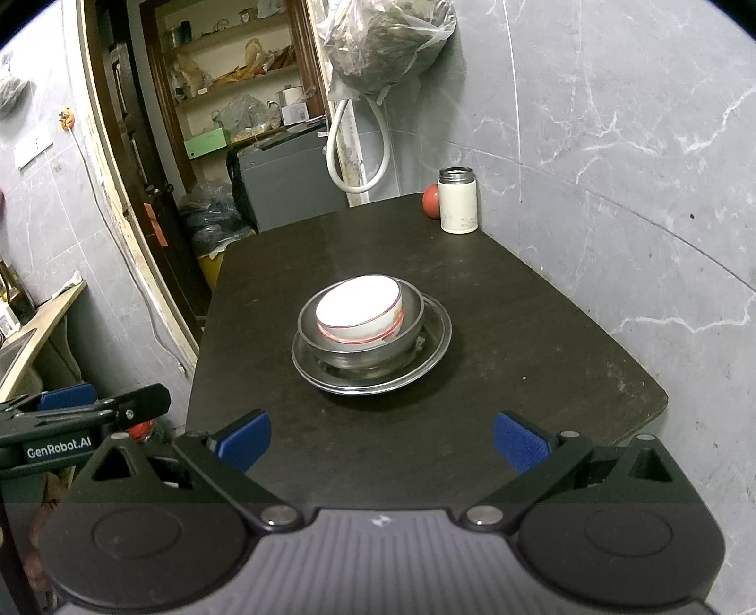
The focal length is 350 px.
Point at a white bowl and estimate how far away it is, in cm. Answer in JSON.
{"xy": [360, 310], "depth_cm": 33.1}
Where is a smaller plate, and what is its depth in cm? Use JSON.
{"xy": [434, 338], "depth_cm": 35.1}
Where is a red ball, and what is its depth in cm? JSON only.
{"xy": [431, 208], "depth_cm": 61.5}
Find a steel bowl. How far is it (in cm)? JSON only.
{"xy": [339, 355], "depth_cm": 31.9}
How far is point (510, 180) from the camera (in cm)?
44.9
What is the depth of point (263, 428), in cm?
11.6
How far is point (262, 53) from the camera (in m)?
1.440
